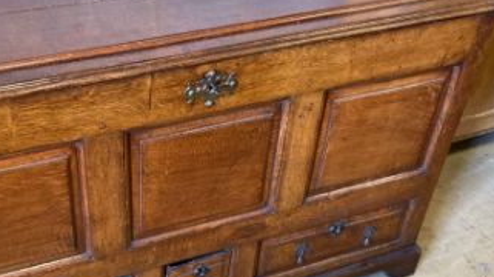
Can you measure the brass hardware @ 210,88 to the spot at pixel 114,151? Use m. 0.20 m
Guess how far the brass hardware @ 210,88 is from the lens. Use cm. 173 cm
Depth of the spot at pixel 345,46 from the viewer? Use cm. 179 cm
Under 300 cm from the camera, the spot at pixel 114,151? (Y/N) Y
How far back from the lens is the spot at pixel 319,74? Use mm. 1814 mm
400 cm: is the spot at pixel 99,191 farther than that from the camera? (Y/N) N
